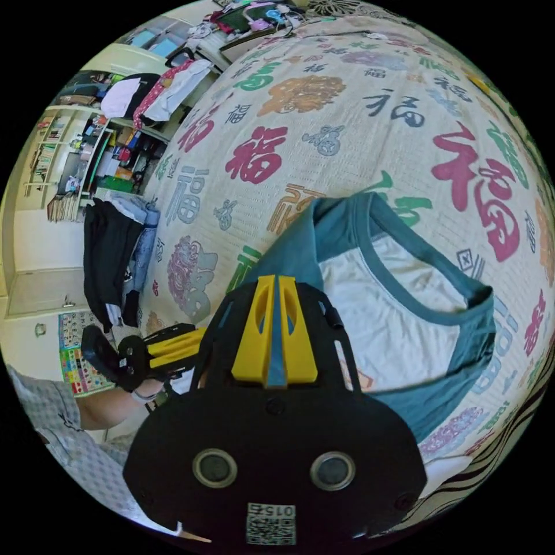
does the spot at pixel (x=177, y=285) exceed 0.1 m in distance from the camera yes
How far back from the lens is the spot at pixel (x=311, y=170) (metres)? Seen from the camera, the spot at pixel (x=311, y=170) lies at a depth of 0.172 m.
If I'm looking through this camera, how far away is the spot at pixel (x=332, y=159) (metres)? The distance between the lens and the spot at pixel (x=332, y=159) is 0.159 m.
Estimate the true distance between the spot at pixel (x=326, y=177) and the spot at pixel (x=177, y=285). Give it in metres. Taking depth into account, the spot at pixel (x=326, y=177) and the spot at pixel (x=177, y=285) are 0.325 m apart.
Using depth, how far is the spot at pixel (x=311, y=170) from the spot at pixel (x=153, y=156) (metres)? From the spot at pixel (x=311, y=170) to the spot at pixel (x=153, y=156) it is 1.923 m.
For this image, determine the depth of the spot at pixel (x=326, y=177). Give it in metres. The z-distance from the camera to the spot at pixel (x=326, y=177) is 0.165 m.
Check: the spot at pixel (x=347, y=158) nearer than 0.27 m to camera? yes
